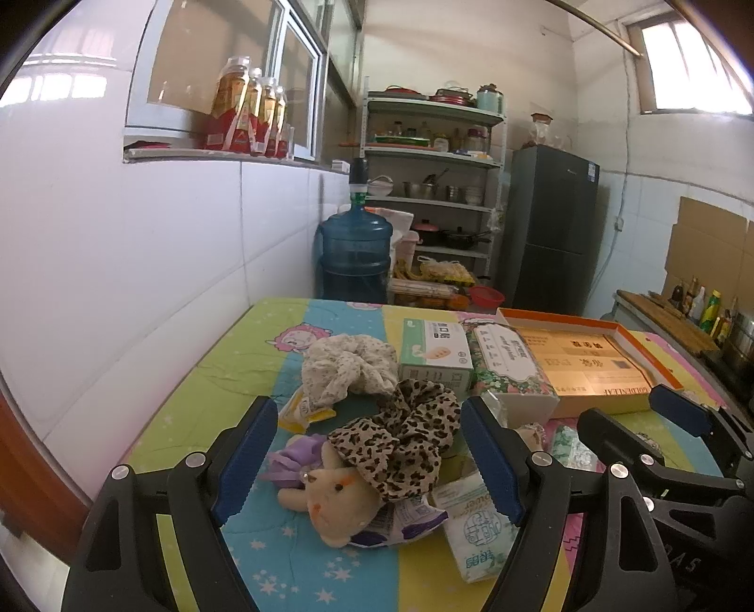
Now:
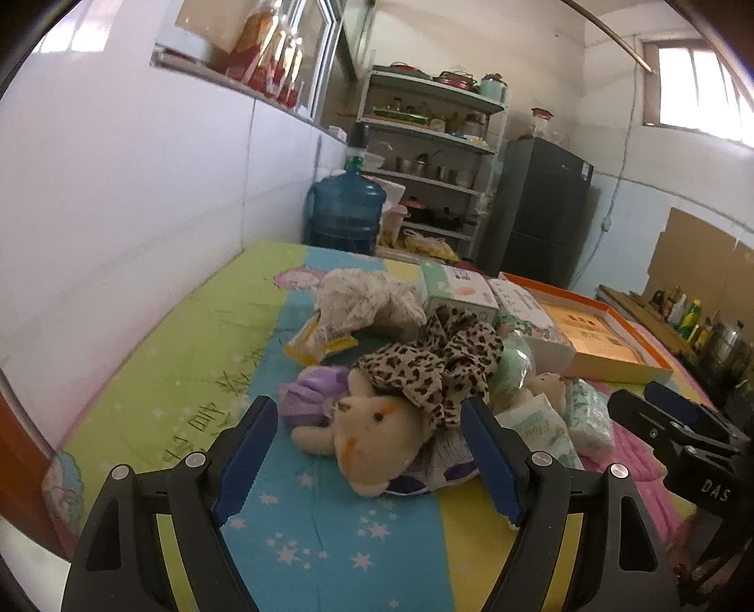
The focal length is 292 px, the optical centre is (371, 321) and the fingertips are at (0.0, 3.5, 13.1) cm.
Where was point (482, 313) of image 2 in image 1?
[456, 375]
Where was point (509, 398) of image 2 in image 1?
[461, 469]
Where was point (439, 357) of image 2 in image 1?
[394, 435]
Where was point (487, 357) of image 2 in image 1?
[444, 429]
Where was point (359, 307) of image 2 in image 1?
[332, 384]
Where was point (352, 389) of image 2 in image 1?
[324, 459]
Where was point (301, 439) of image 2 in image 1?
[284, 499]
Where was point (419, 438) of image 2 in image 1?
[374, 505]
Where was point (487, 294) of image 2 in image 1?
[463, 353]
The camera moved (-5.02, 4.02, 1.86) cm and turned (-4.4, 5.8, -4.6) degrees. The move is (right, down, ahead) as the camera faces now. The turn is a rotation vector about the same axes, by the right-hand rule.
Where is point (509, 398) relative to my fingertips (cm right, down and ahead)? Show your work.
Same point in image 1: (461, 469)
Lens distortion: large, but it has little effect on this depth
Without the rotation = (461, 469) rotated by (4.4, -5.8, 4.6) degrees = (417, 444)
Shift in x = 417 - 509 = -92 px
Pixels from centre = 417 - 371 = 46 px
Depth = (focal length * move right - pixels from centre * move ahead) / shift = (292 * (-5.02) - 46 * 1.86) / (-92) = (-1465.84 - 85.56) / (-92) = -1551.4 / (-92) = 16.9 cm
Right of the camera ≈ 8.9 cm
Down from the camera ≈ 5.0 cm
Offset = (right, down, depth) - fingertips = (8.9, 5.0, 16.9) - (0.0, 3.5, 13.1) = (8.9, 1.5, 3.8) cm
Between the fingers? no
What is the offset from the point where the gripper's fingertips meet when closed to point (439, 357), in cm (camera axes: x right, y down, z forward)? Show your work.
Same point in image 1: (394, 435)
Lens distortion: small
Without the rotation = (394, 435) rotated by (4.4, -5.8, 4.6) degrees = (356, 410)
Shift in x = 356 - 439 = -83 px
Pixels from centre = 356 - 371 = -15 px
Depth = (focal length * move right - pixels from centre * move ahead) / shift = (292 * (-5.02) - (-15) * 1.86) / (-83) = (-1465.84 - (-27.9)) / (-83) = -1437.94 / (-83) = 17.3 cm
Right of the camera ≈ 4.2 cm
Down from the camera ≈ 2.2 cm
Offset = (right, down, depth) - fingertips = (4.2, 2.2, 17.3) - (0.0, 3.5, 13.1) = (4.2, -1.3, 4.2) cm
Between the fingers? no
